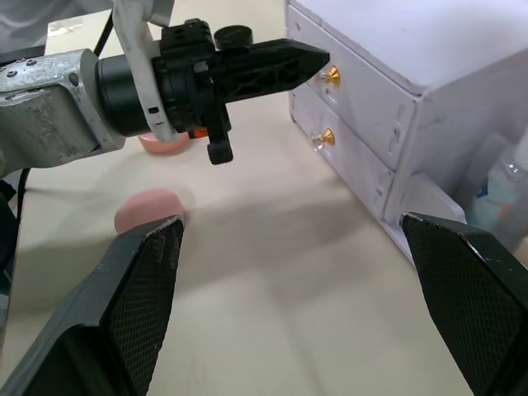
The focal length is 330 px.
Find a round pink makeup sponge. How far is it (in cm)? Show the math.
Pixel: (151, 205)
Edge pixels: (114, 217), (178, 199)
Apparent size = √((178 - 114)² + (217 - 199)²) = 66 px
Physical size ≈ 5.2 cm
Distance = focal length × physical size / apparent size = 330 × 5.2 / 66 = 26.0 cm
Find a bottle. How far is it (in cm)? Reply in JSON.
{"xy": [497, 210], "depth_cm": 16.8}
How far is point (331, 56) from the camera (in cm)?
21.8
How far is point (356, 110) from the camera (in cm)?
21.3
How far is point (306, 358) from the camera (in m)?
0.191
